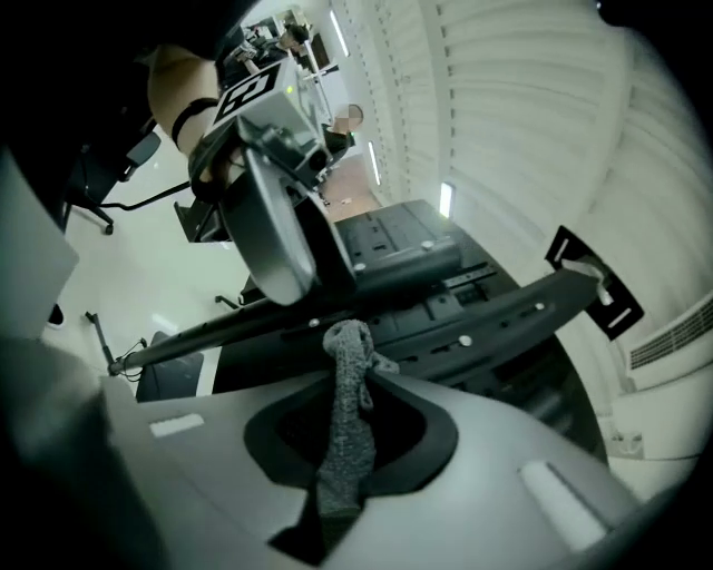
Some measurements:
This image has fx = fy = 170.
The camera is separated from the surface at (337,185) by 5.038 meters.
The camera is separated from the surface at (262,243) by 0.070 meters.
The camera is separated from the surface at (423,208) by 0.577 meters.
